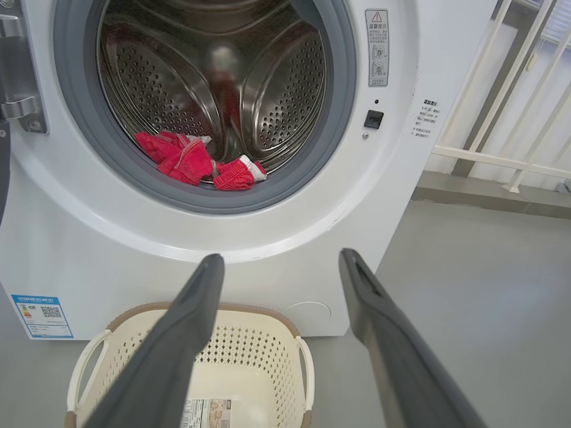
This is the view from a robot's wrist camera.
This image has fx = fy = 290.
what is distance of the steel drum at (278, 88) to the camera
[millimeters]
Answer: ~587 millimeters
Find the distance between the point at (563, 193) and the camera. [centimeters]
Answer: ~143.4 centimeters
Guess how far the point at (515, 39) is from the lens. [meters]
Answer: ~1.069 meters
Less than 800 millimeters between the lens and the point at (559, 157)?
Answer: no
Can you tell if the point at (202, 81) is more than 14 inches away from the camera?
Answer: yes
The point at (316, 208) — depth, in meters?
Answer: ~0.415 meters
